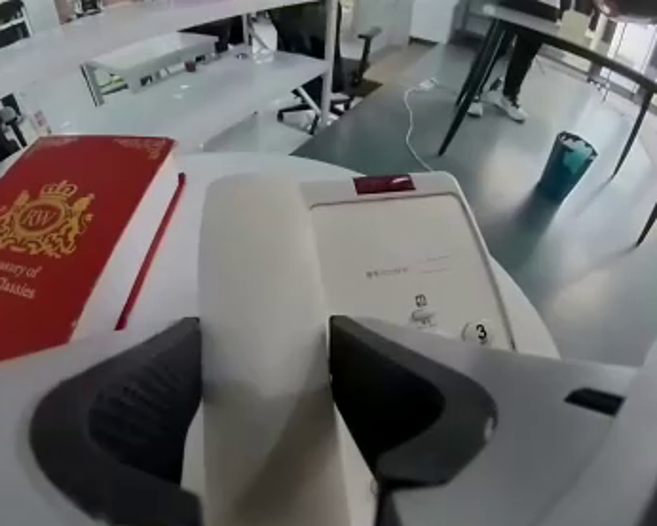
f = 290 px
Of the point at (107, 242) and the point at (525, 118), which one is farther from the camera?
The point at (525, 118) is the farther one.
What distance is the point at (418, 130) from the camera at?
Somewhere near 158 centimetres.
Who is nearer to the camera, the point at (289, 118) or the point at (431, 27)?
It looks like the point at (289, 118) is nearer.
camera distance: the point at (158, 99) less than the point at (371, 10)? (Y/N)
Y.
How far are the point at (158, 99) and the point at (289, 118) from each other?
Roughly 119 centimetres in a straight line.
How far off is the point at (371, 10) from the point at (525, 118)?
That's roughly 286 centimetres.
